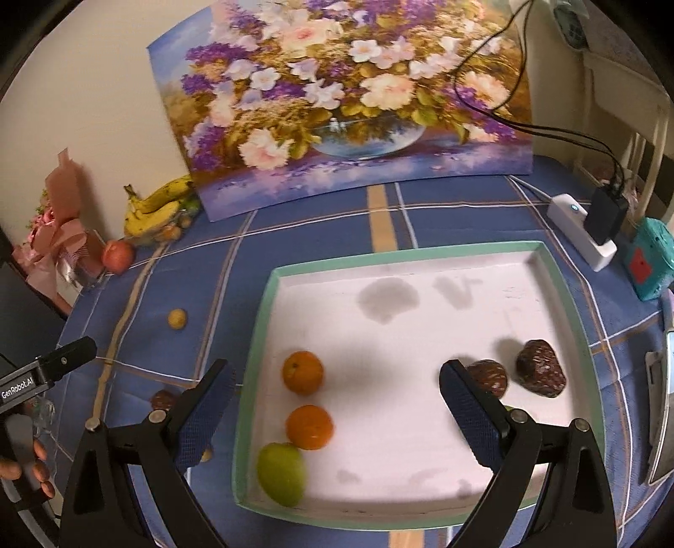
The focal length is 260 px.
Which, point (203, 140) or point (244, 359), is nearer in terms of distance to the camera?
point (244, 359)

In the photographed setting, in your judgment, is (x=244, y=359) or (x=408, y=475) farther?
(x=244, y=359)

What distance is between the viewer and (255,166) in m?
0.364

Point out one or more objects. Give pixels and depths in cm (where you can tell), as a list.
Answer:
- green fruit (281, 473): 14.3 cm
- power strip (584, 232)

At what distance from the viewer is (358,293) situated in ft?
0.841

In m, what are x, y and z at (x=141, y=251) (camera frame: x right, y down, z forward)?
(-0.450, -0.089, 0.470)

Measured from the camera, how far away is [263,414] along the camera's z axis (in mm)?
203

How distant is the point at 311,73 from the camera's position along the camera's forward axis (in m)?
0.264

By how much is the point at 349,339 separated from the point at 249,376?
0.311 ft

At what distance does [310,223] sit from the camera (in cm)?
34.6

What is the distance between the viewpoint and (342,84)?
10.78 inches

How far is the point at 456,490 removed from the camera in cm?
13.2

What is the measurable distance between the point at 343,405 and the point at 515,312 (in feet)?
0.581

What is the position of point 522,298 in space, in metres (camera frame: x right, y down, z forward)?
(0.183, 0.009, 0.204)

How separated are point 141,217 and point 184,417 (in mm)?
561

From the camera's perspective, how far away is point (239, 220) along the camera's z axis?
407 mm

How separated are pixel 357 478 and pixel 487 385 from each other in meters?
0.118

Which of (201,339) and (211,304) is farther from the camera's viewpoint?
(211,304)
